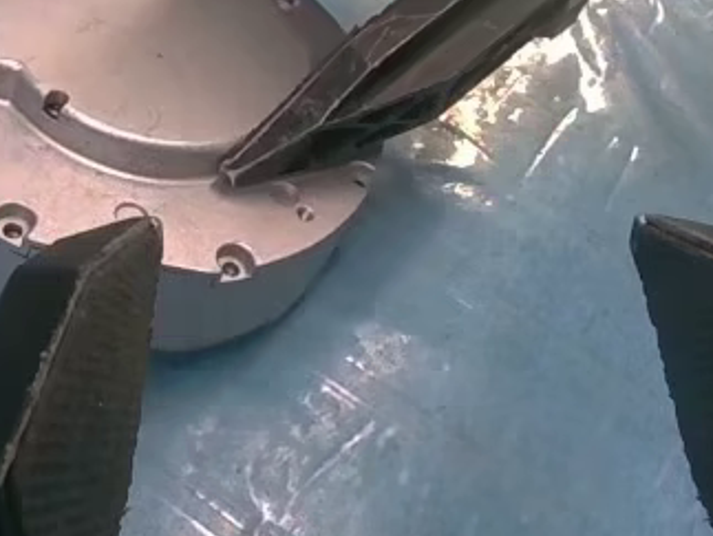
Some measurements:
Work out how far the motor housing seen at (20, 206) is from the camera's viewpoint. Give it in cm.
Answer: 12.9 cm.
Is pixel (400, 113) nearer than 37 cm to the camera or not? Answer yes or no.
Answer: Yes.
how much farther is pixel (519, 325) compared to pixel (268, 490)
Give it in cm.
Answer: 4.6 cm.
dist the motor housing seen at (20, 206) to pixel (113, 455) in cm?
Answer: 5.5 cm.
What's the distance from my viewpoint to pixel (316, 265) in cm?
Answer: 15.4 cm.
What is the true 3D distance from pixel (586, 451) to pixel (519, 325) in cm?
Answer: 3.1 cm.
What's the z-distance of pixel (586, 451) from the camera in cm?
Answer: 18.9 cm.
